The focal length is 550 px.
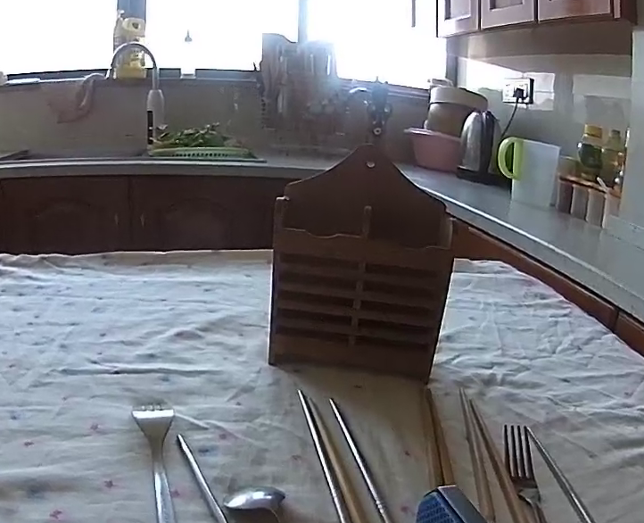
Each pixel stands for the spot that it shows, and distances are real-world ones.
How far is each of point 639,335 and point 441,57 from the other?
1839 mm

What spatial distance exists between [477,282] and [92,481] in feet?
1.990

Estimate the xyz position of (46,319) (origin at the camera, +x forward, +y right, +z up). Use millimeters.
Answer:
(488, -267, -53)

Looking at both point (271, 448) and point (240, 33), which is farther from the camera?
point (240, 33)

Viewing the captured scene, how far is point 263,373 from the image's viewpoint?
438 mm

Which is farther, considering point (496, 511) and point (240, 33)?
point (240, 33)

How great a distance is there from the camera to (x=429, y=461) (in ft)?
1.120

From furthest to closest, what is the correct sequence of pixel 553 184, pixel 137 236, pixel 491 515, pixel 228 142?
1. pixel 228 142
2. pixel 137 236
3. pixel 553 184
4. pixel 491 515

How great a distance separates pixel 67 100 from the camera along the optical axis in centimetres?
173.6

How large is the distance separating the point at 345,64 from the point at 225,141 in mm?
795

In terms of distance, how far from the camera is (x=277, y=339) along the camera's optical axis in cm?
45.5

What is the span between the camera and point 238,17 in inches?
78.74

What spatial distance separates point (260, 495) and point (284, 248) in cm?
20.3

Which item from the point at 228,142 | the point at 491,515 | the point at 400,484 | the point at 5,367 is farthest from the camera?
the point at 228,142

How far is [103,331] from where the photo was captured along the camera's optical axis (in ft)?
1.554

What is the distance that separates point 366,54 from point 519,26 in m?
0.899

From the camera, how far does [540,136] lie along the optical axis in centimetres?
169.0

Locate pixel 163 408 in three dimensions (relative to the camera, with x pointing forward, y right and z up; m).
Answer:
(0.349, -0.105, -0.098)

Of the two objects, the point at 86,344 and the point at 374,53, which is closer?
the point at 86,344

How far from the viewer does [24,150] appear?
1.746 m

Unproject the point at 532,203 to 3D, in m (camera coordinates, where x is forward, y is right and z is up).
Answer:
(1.319, 0.538, 0.156)

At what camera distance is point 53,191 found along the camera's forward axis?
4.330ft

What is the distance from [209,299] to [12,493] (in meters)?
0.348
